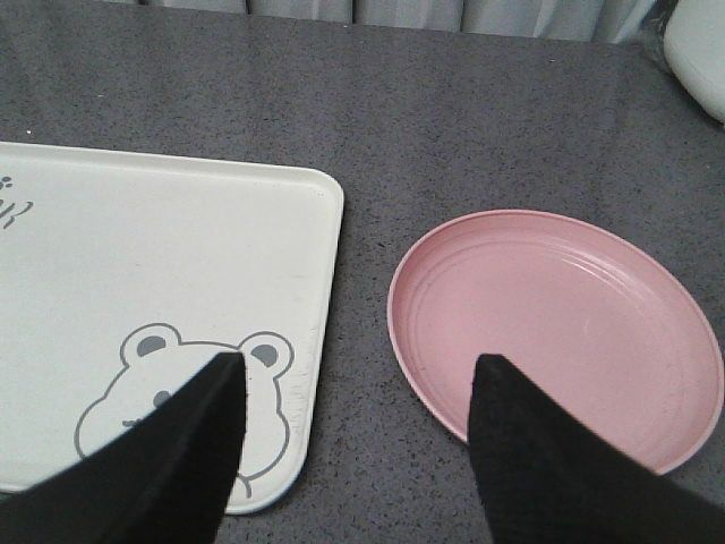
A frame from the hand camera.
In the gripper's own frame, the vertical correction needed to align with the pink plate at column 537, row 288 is 9 cm down.
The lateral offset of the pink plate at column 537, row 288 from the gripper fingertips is 12 cm to the right.
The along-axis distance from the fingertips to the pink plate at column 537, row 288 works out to 25 cm.
